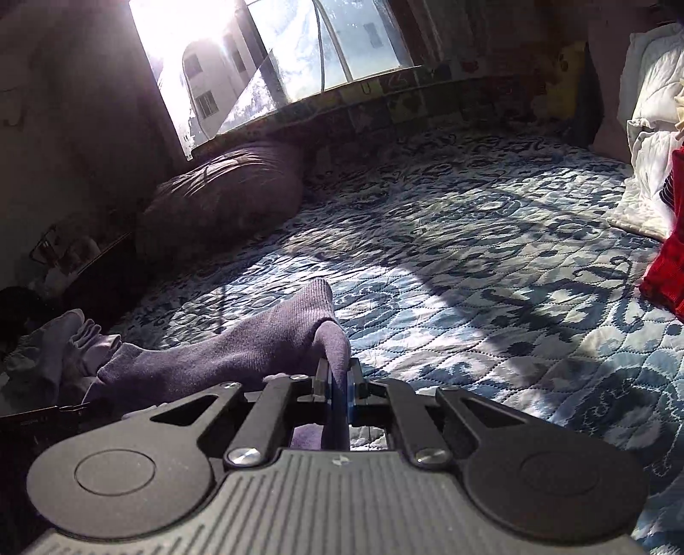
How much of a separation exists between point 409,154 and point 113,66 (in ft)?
6.261

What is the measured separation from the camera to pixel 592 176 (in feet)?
1.984

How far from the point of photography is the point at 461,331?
378 millimetres

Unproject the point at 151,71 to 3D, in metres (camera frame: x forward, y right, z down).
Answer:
(1.283, -1.077, -1.259)

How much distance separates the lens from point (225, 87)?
4.356 ft

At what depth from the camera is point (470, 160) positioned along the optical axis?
1011mm

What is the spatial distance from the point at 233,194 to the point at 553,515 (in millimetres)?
1170

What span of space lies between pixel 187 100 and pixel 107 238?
889mm

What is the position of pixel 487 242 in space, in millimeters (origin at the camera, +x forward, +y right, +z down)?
(539, 275, -85)

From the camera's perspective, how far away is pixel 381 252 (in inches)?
25.47

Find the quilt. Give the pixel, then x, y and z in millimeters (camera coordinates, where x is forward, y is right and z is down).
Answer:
[470, 265], at (496, 220, -39)

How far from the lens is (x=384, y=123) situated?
135.2 cm

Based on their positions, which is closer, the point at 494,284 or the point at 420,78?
the point at 494,284

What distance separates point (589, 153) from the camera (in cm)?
73.4

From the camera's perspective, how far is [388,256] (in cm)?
62.2

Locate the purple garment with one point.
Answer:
(240,342)

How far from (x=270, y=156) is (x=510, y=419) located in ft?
4.390

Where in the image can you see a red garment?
(667, 252)

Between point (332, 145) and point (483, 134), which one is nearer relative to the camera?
point (483, 134)

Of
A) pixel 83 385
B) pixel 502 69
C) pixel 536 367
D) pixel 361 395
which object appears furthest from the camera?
pixel 502 69
